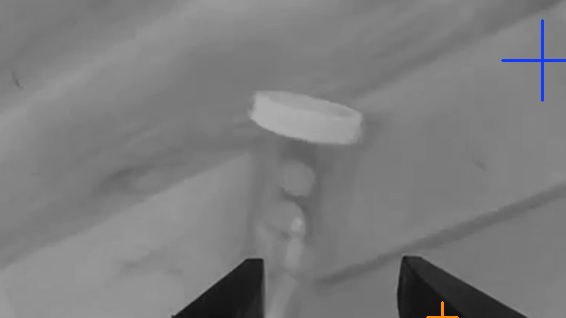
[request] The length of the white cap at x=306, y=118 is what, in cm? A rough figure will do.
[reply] 3
